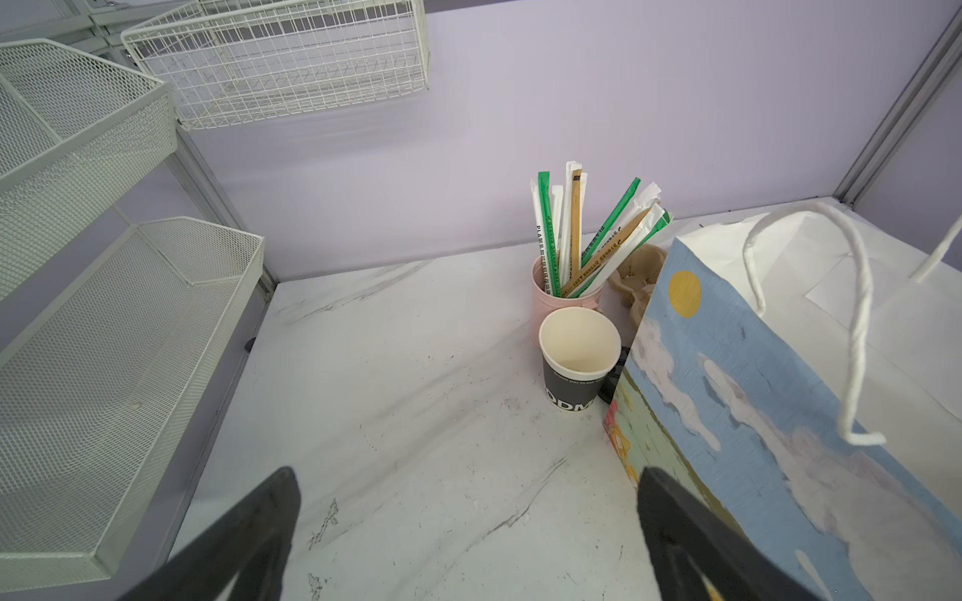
### Which way should the bag seen at (x=729, y=411) be pushed to move it toward the nearest side edge of the photo, right or left?
right

### Sweeping left in the camera image, does the gripper travel away from or toward the black paper cup?
away from

### Turn this photo upside down. Is the black paper cup then to the right or left of the gripper?
left

